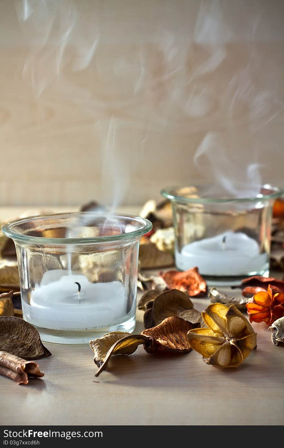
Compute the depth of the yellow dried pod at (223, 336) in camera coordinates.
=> Depth: 292 millimeters.
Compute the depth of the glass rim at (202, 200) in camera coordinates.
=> Depth: 395 millimeters.
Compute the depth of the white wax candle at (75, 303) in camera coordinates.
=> Depth: 302 millimeters.
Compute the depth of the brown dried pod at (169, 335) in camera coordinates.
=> Depth: 302 millimeters.
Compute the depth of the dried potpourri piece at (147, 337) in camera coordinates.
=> Depth: 292 millimeters.
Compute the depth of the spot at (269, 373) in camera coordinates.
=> Depth: 282 millimeters.
